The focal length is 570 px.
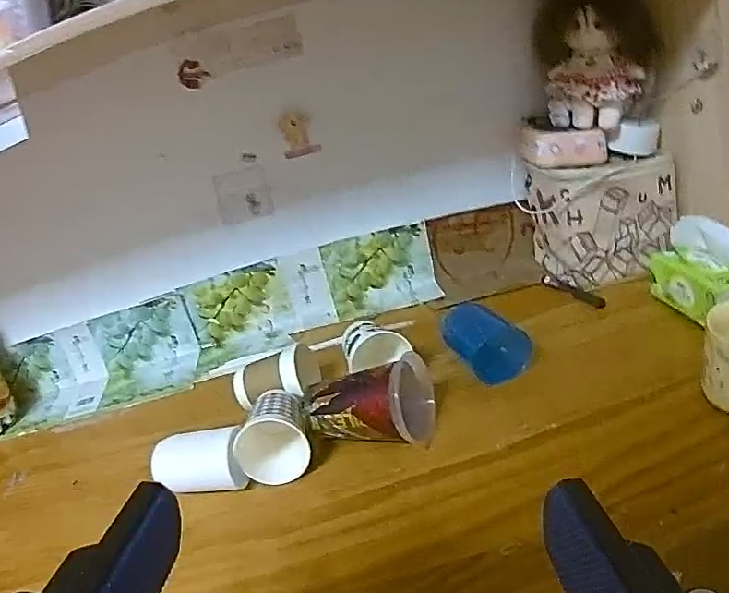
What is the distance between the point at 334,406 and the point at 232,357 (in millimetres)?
294

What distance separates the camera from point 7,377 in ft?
2.567

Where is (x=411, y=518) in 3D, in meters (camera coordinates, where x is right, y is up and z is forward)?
(0.039, -0.184, 0.449)

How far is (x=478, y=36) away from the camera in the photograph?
2.353 feet

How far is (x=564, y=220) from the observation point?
70.5 centimetres

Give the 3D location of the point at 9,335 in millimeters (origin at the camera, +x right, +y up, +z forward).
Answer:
(-548, -52, 759)

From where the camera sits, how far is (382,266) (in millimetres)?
822

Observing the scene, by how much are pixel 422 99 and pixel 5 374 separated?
759mm

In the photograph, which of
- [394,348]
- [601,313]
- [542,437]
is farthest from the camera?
[601,313]

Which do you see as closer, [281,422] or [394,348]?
[281,422]

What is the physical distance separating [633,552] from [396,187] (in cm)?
72.6

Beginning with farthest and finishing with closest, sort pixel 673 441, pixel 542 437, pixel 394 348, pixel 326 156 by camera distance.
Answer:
pixel 326 156 → pixel 394 348 → pixel 542 437 → pixel 673 441

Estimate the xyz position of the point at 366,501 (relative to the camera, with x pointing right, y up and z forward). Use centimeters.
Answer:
(0.2, -17.9, 47.9)

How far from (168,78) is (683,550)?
75.9 cm

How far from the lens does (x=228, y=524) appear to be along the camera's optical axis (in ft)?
1.588

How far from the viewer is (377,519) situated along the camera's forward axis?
1.490 ft

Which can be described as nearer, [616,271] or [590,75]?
[590,75]

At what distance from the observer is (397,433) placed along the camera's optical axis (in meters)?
0.506

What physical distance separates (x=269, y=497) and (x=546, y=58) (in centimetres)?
66.5

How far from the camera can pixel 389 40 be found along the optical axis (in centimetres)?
70.3

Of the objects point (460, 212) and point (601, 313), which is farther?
point (460, 212)

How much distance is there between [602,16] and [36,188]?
0.790m

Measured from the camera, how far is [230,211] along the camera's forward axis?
756 millimetres
